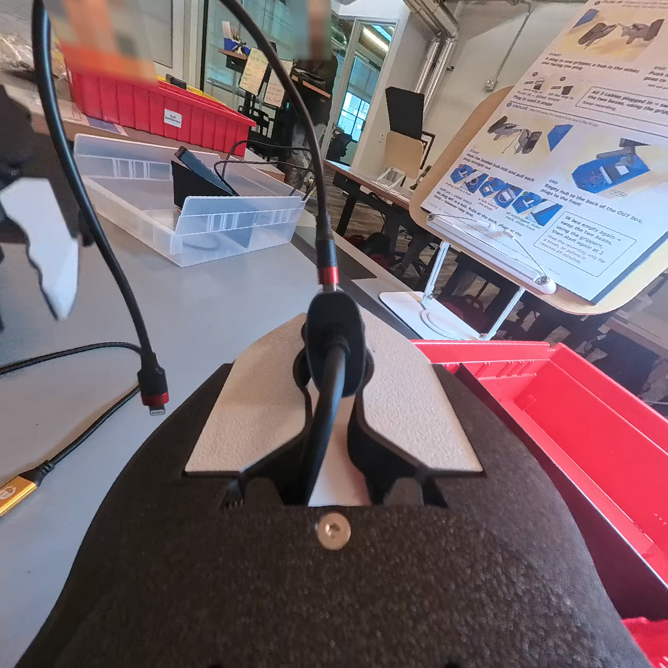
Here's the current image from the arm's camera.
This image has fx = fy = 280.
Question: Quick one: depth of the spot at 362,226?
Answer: 12.7 ft.

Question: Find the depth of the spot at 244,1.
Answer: 14.7 ft.

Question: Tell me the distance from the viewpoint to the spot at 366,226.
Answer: 13.0 ft.

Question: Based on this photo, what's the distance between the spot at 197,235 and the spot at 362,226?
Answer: 12.4 ft.

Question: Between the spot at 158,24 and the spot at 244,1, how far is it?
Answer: 4.8 ft.

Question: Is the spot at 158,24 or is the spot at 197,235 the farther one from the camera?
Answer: The spot at 158,24.

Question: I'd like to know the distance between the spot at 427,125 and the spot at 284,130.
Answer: 8.9 ft.

